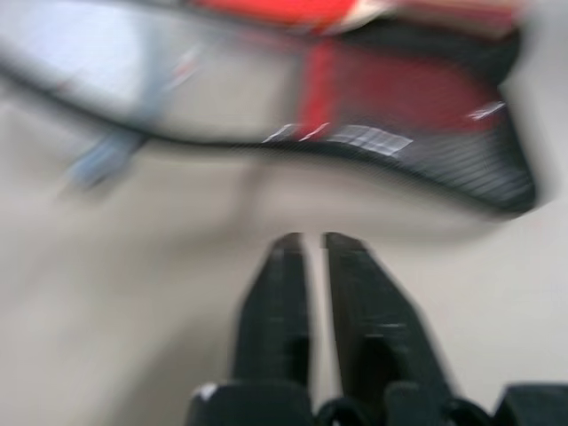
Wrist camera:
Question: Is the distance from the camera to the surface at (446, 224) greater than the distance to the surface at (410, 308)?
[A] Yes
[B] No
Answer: [A]

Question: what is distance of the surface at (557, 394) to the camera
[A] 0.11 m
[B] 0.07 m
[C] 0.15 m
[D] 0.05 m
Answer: [D]

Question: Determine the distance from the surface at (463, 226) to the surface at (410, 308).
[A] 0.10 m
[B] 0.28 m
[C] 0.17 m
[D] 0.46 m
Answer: [A]

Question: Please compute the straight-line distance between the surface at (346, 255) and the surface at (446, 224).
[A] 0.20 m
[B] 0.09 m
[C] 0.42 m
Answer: [B]

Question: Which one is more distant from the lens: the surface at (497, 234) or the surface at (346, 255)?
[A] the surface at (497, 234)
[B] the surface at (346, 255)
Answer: [A]

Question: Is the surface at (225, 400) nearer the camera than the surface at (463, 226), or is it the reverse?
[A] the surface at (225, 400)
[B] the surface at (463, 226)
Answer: [A]

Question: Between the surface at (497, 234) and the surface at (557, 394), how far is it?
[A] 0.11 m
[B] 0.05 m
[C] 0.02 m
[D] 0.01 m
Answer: [A]

